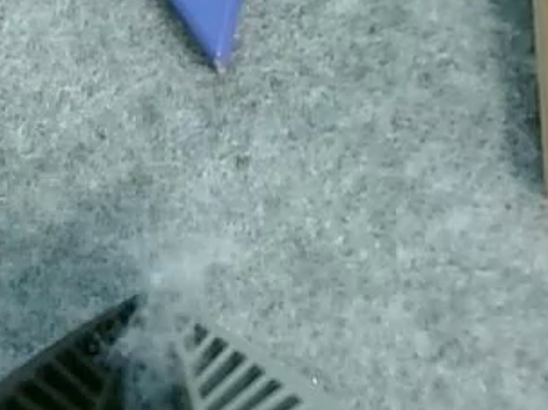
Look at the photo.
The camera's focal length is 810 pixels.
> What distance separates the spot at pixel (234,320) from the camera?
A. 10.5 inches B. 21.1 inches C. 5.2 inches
C
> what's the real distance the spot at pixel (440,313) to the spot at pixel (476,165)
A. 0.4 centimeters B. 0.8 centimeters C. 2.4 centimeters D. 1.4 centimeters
C
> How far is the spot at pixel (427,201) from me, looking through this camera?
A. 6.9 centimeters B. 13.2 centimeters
B
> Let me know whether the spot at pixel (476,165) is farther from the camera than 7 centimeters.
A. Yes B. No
A
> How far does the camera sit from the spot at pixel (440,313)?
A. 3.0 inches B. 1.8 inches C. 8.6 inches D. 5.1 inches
D
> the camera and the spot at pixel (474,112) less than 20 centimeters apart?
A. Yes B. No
A
